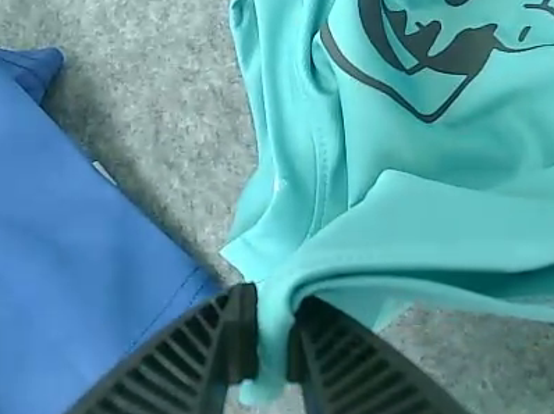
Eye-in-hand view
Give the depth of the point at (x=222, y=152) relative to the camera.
Its depth is about 270 mm.

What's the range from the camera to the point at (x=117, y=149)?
I'd estimate 285 mm.

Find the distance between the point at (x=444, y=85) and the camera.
219 mm from the camera.

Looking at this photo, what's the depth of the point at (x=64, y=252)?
I'd estimate 243 mm.

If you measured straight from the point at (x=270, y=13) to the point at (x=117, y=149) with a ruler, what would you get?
Somewhere around 93 mm.

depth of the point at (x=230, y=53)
273 mm from the camera.

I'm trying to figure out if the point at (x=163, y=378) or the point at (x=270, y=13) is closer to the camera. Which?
It looks like the point at (x=163, y=378) is nearer.

